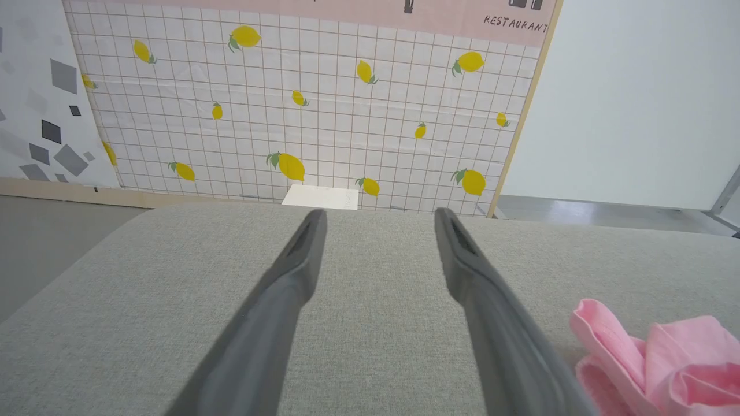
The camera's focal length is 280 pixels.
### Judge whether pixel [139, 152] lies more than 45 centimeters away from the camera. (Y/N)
Y

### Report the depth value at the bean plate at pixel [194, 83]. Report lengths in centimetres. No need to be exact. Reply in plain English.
No bean plate in view, so I can't say.

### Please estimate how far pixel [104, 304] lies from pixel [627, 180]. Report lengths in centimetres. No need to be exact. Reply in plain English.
The segment joining pixel [104, 304] and pixel [627, 180] has a length of 157 centimeters.

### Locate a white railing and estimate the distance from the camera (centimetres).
I can't find the white railing in this picture.

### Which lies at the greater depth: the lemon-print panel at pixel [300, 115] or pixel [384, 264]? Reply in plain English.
Checking the lemon-print panel at pixel [300, 115] against pixel [384, 264], the farther from the camera turns out to be the lemon-print panel at pixel [300, 115].

